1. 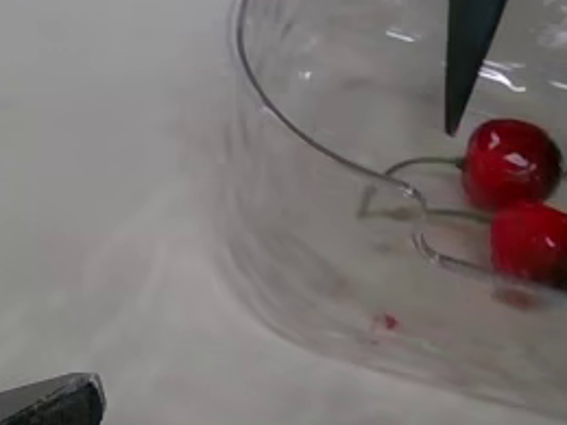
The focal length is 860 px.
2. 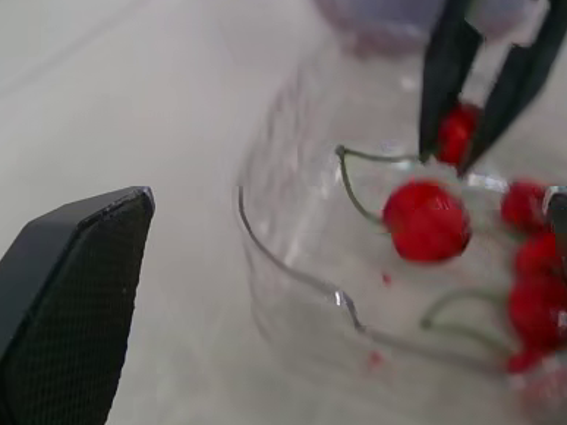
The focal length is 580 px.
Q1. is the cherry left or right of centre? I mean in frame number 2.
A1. right

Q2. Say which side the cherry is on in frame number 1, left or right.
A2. right

